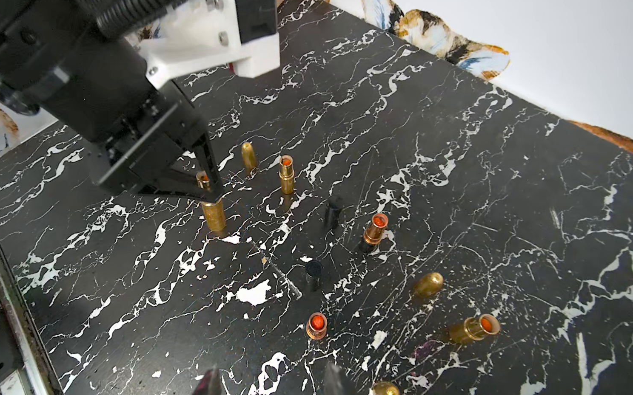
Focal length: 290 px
The z-distance from the camera to the black marble table at column 454, row 159 is 44 cm.
Seen from the camera, the loose gold cap at column 386, row 393 lies at a depth of 26 cm.
As the crow flies, the loose gold cap at column 386, row 393 to the black marble table at column 454, row 159 is 30 cm.
Measured point to point, the spot at pixel column 65, row 148 and the spot at pixel column 588, row 334 are 72 cm apart.
The spot at pixel column 65, row 148 sits 42 cm from the camera.
Comparing the spot at pixel column 229, row 144 and the spot at pixel column 279, row 365, the smaller distance from the camera belongs to the spot at pixel column 279, row 365.
Of the spot at pixel column 539, row 117 and the spot at pixel column 588, row 334, the more distant from the viewpoint is the spot at pixel column 539, row 117.
